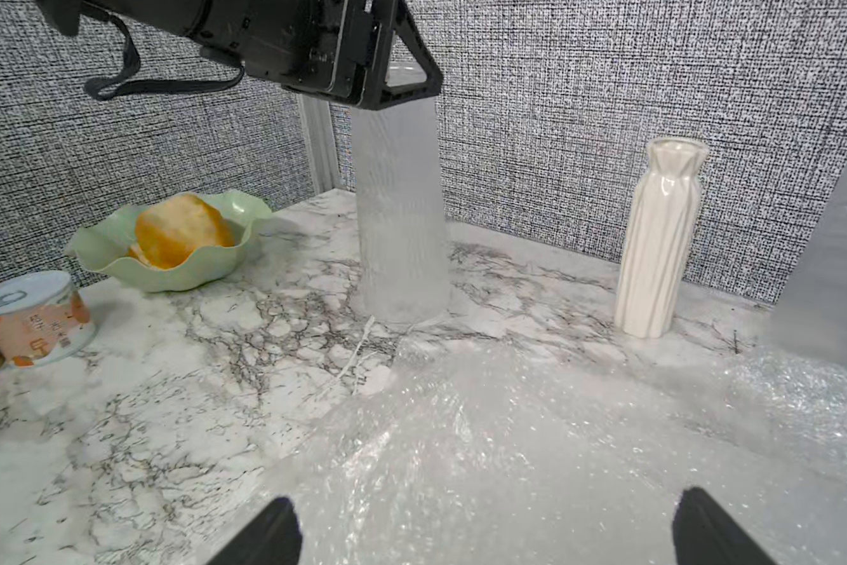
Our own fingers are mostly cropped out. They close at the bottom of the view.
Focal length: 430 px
What is the distance between the camera and the bubble wrap at (x=505, y=473)? (in centimeters) A rough figure will do. -> About 33 centimeters
Is the gripper currently to the right of the bubble wrap at (x=505, y=473), so that it must move left? -> No
